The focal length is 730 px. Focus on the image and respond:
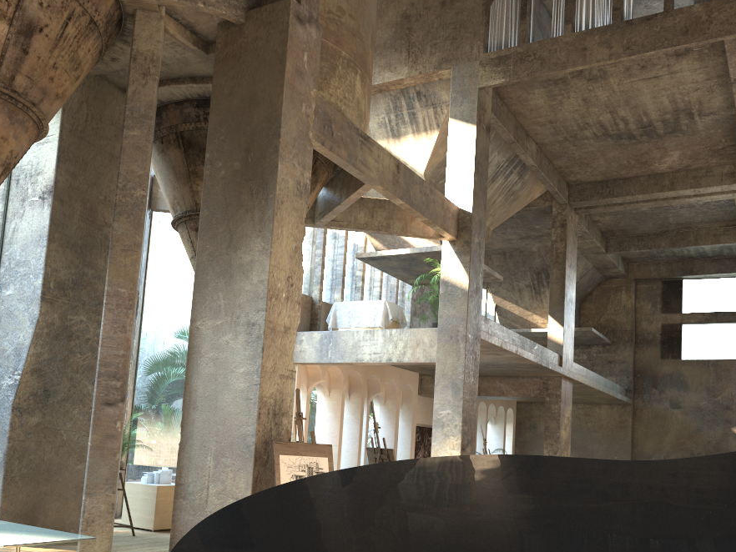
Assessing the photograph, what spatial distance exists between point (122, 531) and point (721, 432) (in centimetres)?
2275

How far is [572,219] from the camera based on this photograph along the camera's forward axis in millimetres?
21670

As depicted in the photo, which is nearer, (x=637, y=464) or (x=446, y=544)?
(x=446, y=544)

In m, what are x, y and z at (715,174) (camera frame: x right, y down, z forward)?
(8.98, -2.58, 19.55)

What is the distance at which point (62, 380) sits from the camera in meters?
9.81

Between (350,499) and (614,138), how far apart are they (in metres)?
18.4

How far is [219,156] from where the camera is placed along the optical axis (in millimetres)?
8650

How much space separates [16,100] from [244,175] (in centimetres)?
243

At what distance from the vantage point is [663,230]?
24901 millimetres

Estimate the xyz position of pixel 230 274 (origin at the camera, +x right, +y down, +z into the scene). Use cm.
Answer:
(-152, -1, 816)

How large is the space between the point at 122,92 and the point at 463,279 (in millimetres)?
6931

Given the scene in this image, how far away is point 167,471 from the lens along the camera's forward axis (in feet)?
133

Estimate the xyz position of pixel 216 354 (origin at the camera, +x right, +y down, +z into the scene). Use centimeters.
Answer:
(-167, 87, 800)

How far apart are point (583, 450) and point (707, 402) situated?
15.7 ft

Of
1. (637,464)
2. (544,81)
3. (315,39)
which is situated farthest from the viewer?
(544,81)

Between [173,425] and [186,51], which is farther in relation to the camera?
[173,425]

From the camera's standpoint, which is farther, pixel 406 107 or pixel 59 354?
pixel 406 107

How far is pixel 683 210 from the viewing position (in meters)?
22.9

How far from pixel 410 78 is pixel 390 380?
821 cm

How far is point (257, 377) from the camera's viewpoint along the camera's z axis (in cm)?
765

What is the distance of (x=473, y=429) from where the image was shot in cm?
1409

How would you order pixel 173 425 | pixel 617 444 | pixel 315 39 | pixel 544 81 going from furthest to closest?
pixel 173 425 → pixel 617 444 → pixel 544 81 → pixel 315 39

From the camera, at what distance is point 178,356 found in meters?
54.4
